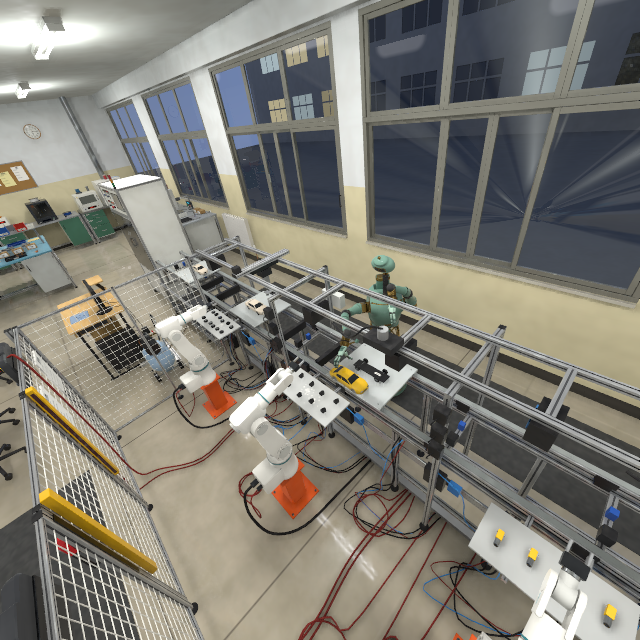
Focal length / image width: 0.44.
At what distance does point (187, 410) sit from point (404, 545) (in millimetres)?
2240

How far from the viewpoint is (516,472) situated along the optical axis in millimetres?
2145

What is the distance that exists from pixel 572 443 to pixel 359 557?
1792 mm

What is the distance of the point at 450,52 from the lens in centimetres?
207.8

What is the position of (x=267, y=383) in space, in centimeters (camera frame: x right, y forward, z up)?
(-28.9, 164.0, -34.9)

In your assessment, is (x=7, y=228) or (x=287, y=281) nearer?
(x=287, y=281)

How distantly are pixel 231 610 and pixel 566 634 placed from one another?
1759 mm

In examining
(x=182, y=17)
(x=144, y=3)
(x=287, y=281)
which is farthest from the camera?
(x=287, y=281)

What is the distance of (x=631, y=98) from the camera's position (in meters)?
1.607

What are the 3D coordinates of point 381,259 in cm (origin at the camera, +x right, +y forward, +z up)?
(41.2, 200.1, 40.6)

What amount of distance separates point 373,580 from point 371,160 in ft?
10.998

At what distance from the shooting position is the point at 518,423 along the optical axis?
7.999 feet

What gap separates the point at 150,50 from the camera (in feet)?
13.367

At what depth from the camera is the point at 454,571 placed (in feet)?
5.783

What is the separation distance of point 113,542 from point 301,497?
1.243 metres

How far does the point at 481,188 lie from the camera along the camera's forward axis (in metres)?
2.378

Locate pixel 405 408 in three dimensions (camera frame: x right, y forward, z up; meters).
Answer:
(0.771, 2.691, -0.798)

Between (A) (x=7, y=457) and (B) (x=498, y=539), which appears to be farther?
(A) (x=7, y=457)

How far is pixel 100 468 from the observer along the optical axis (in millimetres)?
1855

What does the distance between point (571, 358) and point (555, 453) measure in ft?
4.786

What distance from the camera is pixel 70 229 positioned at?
7561 mm

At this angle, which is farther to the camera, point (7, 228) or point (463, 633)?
point (7, 228)

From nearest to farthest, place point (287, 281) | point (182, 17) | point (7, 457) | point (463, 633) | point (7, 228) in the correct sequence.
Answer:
point (463, 633) → point (7, 457) → point (182, 17) → point (287, 281) → point (7, 228)
